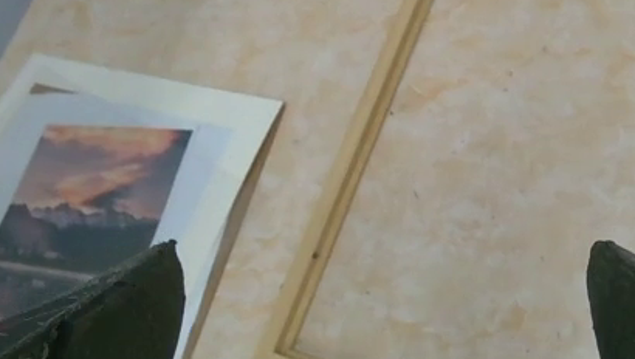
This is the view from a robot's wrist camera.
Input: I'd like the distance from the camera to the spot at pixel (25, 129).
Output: 768 millimetres
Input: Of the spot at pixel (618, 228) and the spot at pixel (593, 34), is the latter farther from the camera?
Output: yes
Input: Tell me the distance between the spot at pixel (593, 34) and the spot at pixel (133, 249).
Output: 435 millimetres
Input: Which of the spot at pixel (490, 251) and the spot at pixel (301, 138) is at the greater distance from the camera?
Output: the spot at pixel (301, 138)
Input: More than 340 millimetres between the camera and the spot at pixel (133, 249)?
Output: yes
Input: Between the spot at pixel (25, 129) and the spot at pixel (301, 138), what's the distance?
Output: 347 millimetres
